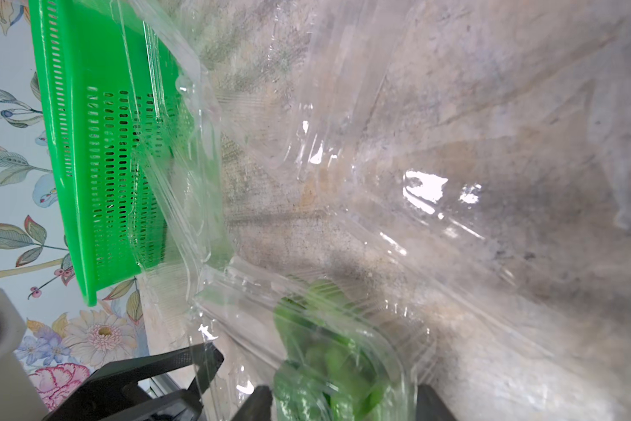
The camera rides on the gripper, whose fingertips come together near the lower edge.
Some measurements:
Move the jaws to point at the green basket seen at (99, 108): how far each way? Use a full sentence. Relative to where the gripper currently aims, the green basket lies 23 centimetres left and 7 centimetres up.
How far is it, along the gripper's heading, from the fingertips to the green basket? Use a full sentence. Projected onto the approach axis, the distance from the fingertips to the green basket comes to 23 centimetres.
